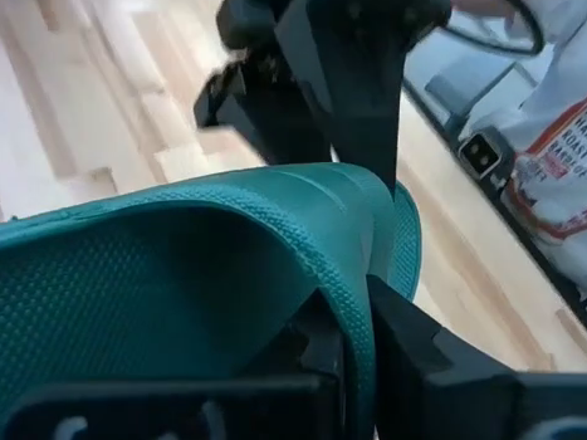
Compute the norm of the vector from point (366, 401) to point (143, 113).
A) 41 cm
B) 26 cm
A
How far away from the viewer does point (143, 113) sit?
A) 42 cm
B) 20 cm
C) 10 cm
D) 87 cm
A
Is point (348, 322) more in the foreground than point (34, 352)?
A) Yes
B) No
A
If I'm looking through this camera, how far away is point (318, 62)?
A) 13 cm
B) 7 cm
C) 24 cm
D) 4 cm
A
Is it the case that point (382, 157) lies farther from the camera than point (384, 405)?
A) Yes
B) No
A
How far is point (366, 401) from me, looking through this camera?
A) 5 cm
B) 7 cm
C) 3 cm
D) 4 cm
B
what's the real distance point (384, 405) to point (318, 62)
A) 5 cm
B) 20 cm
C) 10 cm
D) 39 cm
C
